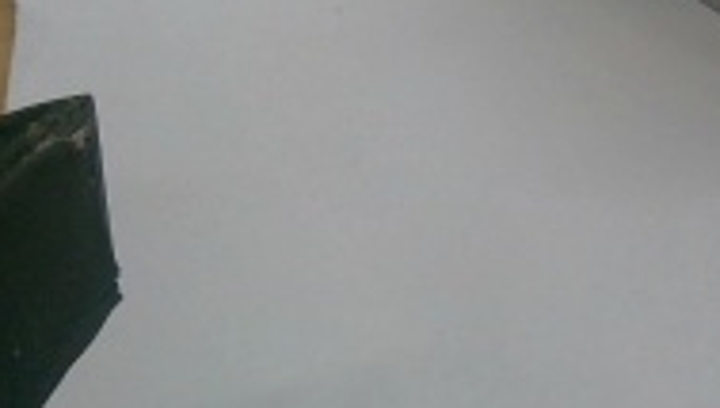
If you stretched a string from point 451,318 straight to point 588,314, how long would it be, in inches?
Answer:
1.2 inches
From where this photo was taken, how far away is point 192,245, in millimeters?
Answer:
208 millimeters
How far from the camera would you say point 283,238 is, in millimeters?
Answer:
209 millimeters
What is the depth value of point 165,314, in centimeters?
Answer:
18.9 centimeters
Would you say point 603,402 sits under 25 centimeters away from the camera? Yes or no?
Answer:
yes
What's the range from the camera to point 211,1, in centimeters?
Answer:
32.5 centimeters
